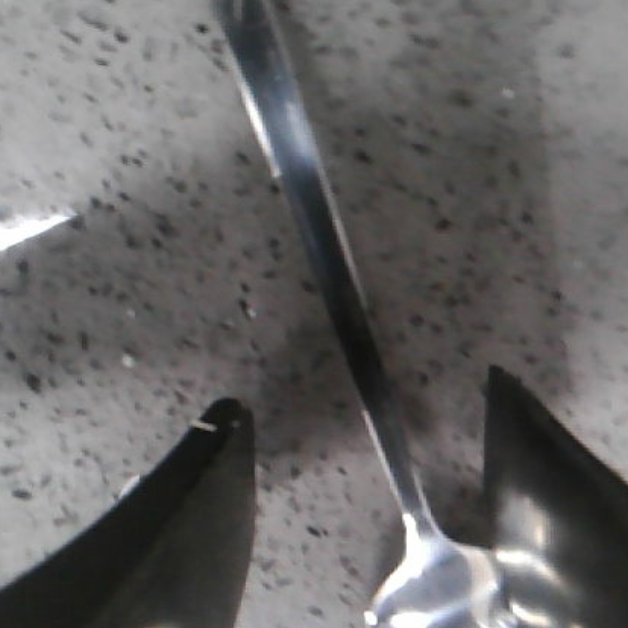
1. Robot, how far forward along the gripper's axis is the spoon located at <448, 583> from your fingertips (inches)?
0.6 in
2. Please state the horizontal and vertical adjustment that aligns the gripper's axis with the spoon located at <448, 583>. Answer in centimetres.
right: 1.4 cm and down: 4.0 cm
